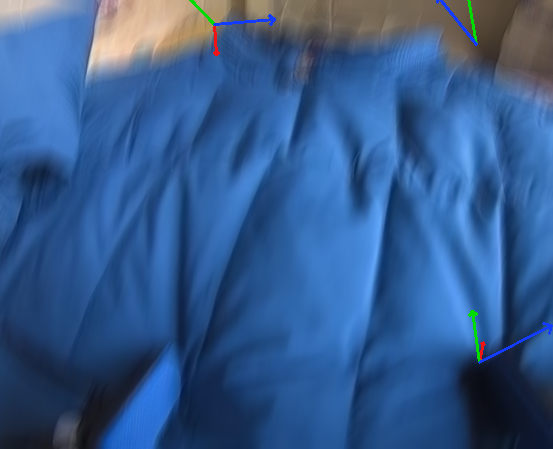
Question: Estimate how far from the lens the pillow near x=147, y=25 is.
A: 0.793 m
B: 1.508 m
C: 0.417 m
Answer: A: 0.793 m

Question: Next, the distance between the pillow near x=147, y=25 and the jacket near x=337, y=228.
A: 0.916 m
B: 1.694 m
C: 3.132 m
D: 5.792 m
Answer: A: 0.916 m

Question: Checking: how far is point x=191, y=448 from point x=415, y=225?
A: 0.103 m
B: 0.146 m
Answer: A: 0.103 m

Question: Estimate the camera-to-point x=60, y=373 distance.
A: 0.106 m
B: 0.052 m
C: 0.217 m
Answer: A: 0.106 m

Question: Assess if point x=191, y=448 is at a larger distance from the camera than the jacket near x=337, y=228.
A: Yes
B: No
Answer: B: No

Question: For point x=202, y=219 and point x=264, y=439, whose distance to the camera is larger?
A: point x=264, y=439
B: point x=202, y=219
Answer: B: point x=202, y=219

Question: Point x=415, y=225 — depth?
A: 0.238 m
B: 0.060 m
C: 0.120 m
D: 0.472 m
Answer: C: 0.120 m

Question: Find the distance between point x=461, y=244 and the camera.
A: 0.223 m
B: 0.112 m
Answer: B: 0.112 m

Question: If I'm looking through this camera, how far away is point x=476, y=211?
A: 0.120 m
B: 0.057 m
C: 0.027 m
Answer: A: 0.120 m

